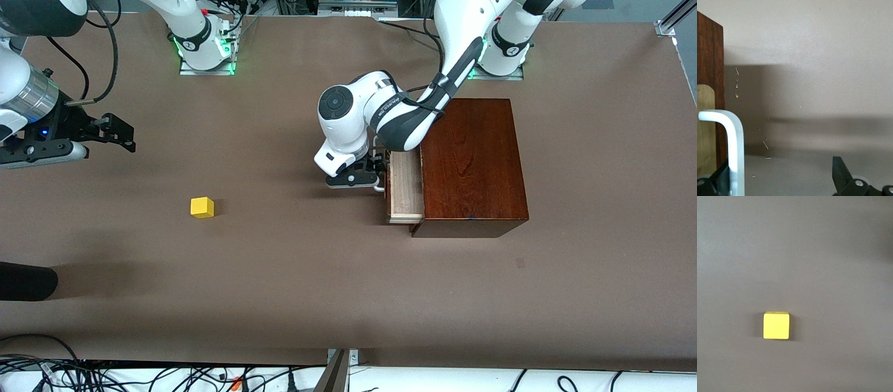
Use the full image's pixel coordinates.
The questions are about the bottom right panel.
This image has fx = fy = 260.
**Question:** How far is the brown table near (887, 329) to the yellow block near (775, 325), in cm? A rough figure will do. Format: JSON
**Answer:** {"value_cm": 24}

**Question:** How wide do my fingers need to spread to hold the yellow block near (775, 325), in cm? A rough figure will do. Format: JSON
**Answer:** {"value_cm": 5}

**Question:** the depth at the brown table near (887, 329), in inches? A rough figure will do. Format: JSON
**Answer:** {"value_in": 21}

